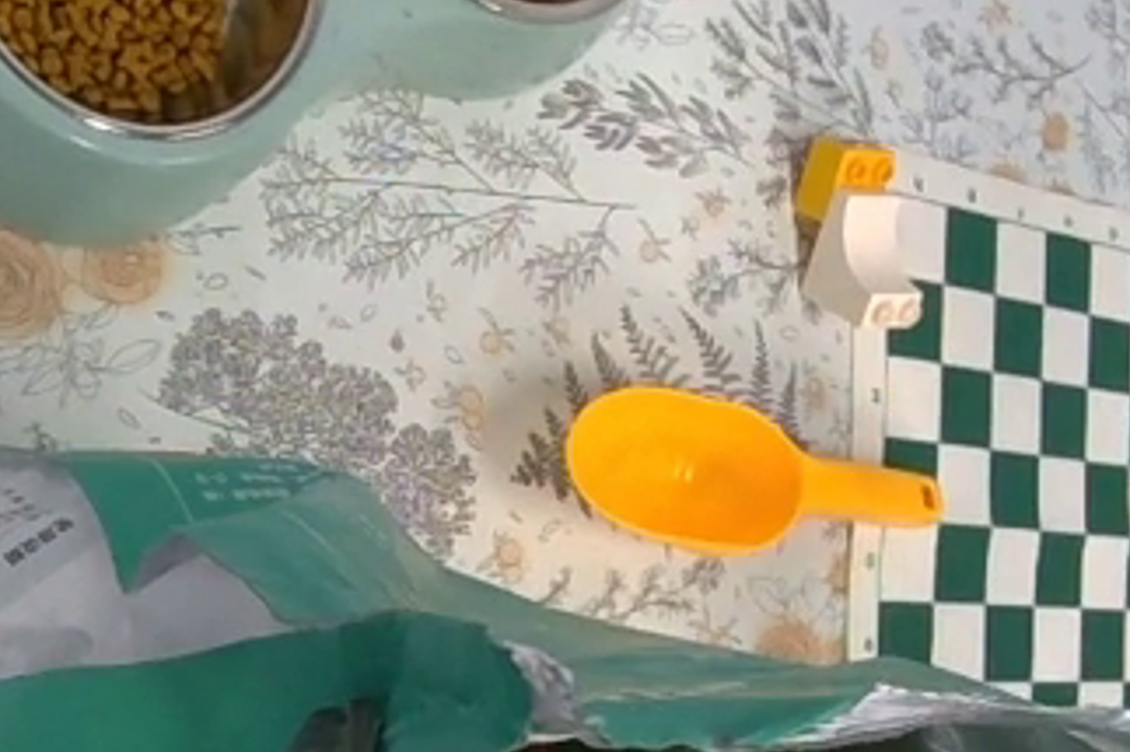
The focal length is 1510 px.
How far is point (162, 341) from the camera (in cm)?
50.1
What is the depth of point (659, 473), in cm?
58.2
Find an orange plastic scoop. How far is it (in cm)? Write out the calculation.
Position in the image: (683, 466)
Opposite edges: (728, 554), (772, 422)
Span in the image = sqrt((772 - 728)^2 + (554 - 422)^2) = 139 px
True span ≈ 5.6 cm
Depth = focal length * true span / span in the image = 1510 * 5.6 / 139 = 60.8 cm
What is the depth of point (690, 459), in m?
0.590
